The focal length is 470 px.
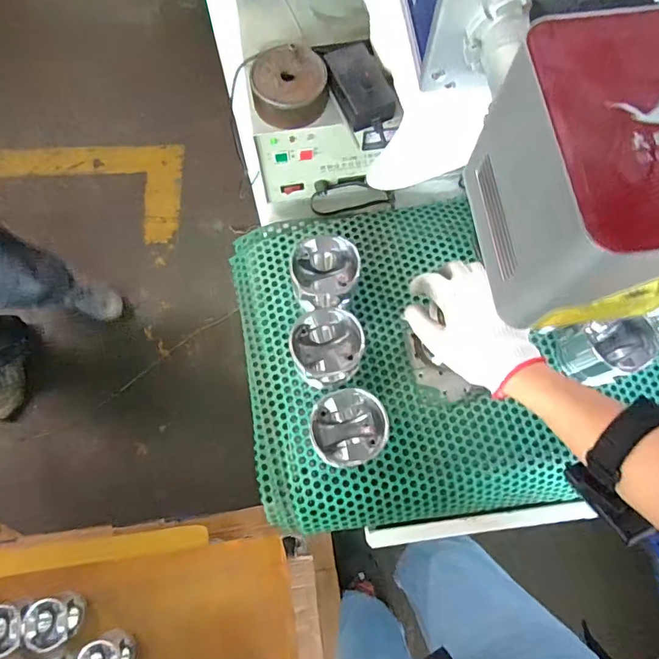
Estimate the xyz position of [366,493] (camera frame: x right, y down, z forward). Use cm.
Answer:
(4.2, 18.3, 52.5)

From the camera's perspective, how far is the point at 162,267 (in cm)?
139.7

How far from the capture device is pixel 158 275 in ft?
4.585

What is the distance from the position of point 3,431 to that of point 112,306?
422mm

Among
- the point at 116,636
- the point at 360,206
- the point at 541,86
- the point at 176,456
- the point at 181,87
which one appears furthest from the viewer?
the point at 181,87

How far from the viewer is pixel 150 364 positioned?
1.311 m

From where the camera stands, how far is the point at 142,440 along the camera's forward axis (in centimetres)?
125.0

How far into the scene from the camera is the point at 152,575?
0.928 m

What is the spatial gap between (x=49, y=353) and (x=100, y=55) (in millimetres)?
1058

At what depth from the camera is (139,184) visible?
1451mm

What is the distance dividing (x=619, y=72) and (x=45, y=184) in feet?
5.480

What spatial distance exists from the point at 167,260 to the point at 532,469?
1181 mm

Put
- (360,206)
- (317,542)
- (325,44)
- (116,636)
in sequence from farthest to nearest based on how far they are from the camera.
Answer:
(317,542) → (116,636) → (360,206) → (325,44)

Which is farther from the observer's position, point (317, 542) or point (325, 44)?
point (317, 542)

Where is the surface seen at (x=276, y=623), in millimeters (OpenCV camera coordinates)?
(-99, 545, 876)

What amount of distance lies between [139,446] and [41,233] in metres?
0.841

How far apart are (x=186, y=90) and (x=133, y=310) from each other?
93.3 centimetres

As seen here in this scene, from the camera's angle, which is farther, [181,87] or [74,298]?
[181,87]

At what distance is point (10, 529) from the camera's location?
116.7cm

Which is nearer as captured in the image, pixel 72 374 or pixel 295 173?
pixel 295 173

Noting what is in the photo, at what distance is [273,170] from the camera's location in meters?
0.585

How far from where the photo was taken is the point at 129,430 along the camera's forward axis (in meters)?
1.259

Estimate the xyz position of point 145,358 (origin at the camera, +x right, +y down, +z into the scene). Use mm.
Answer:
(-512, 81, 1315)
